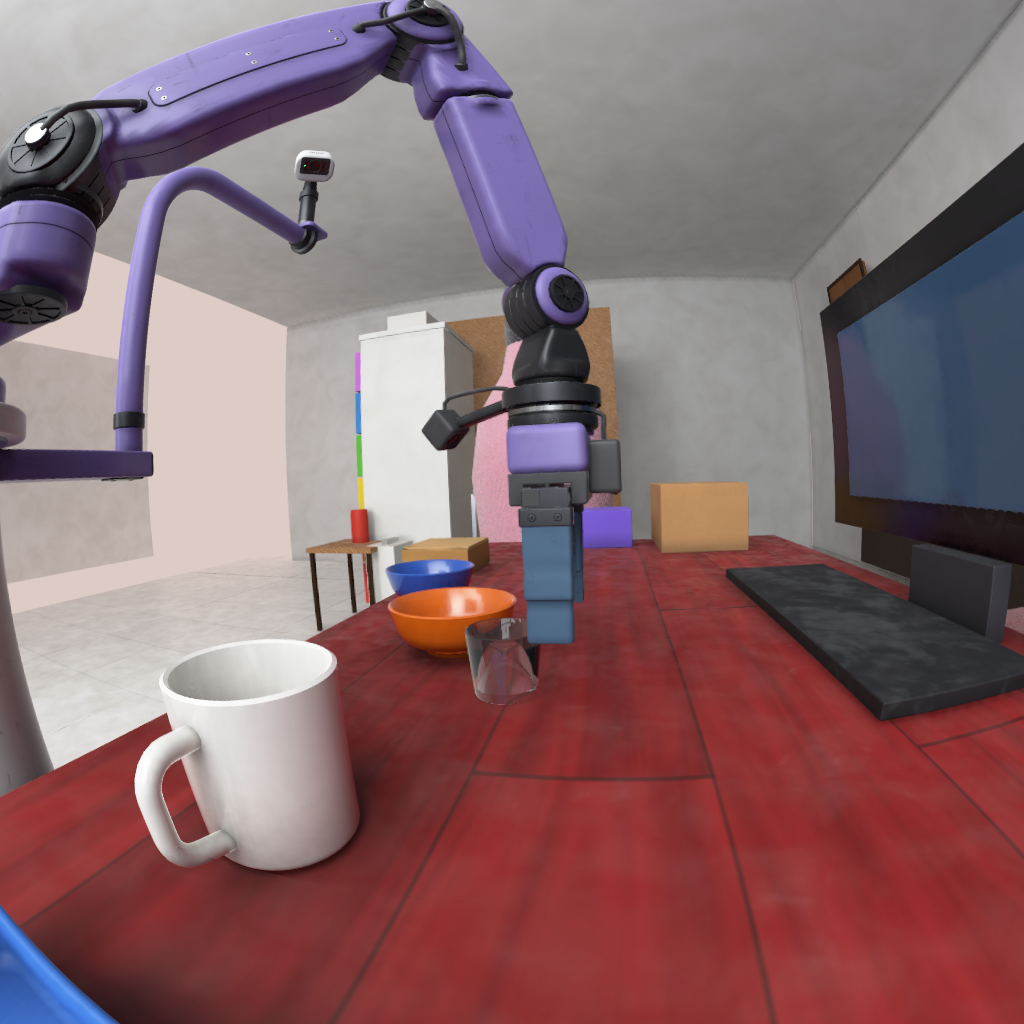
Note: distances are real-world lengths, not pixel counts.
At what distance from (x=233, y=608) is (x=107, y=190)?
4.043m

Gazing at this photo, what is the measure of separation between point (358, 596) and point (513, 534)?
8.412 feet

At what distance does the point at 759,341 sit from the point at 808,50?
3662mm

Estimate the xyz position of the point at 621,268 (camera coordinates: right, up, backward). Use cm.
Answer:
(119.0, 264.7, -485.4)

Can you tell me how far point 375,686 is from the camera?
0.395 metres

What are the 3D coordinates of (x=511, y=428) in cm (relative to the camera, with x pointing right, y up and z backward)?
(0.0, 5.1, -30.3)

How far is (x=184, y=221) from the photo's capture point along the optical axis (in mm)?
2928

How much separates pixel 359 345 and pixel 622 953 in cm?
641.4

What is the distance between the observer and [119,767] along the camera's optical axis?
0.720ft

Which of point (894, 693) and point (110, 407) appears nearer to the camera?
point (894, 693)

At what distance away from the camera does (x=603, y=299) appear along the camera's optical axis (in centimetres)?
519.0

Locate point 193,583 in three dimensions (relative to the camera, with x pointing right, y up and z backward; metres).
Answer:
(-3.448, -0.774, -4.565)

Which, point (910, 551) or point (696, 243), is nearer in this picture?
point (910, 551)

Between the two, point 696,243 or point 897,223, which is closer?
point 897,223

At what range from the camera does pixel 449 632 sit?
43.2 centimetres

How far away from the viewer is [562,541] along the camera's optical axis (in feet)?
0.935

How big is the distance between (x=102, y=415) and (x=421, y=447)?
6.367 meters

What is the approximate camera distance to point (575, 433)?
293 millimetres

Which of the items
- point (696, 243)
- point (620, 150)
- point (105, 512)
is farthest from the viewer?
point (105, 512)

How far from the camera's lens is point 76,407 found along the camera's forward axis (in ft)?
17.091

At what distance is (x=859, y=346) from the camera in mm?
593

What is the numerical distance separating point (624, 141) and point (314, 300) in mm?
4050

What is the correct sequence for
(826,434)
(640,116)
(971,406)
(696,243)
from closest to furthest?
1. (971,406)
2. (640,116)
3. (696,243)
4. (826,434)
